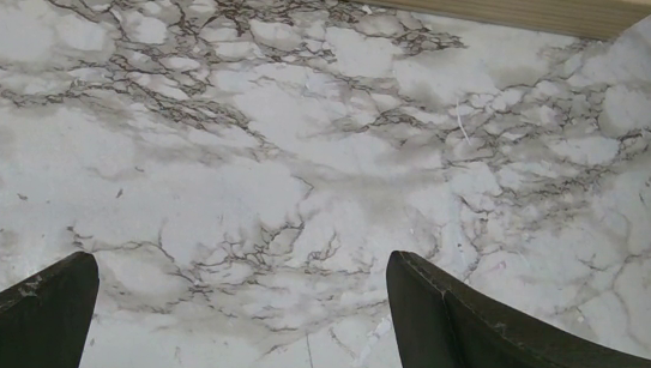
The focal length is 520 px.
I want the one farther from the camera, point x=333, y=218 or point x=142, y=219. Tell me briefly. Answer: Point x=333, y=218, by depth.
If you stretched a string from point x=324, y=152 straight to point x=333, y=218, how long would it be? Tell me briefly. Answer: Roughly 4.8 cm in a straight line.
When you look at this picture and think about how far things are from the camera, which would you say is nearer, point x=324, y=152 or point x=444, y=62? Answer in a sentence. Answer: Point x=324, y=152 is in front.
